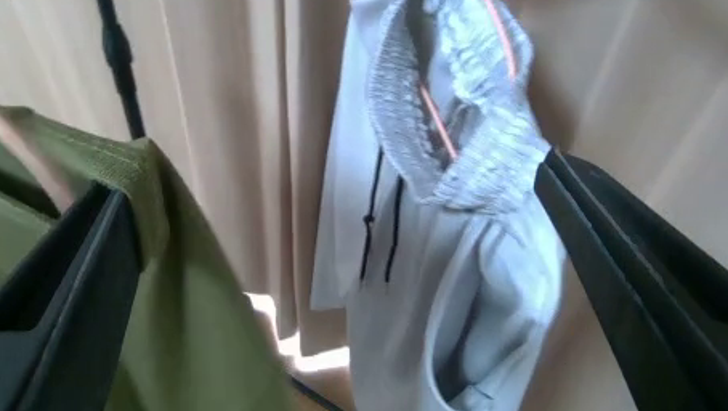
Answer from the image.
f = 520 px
From the viewpoint of this photo, the surface at <400, 55> is 42.7 cm away.
The depth of the surface at <318, 31> is 65.4 cm.
The surface at <467, 31> and the surface at <400, 55> are 6.4 cm apart.
Seen from the camera, the surface at <512, 349> lies at a depth of 34.1 cm.
The camera sees the surface at <385, 106> at a depth of 41.3 cm.
From the viewpoint of this photo, the surface at <198, 174> is 103.9 cm away.
The distance between the lens and the surface at <467, 31> is 38.2 cm.
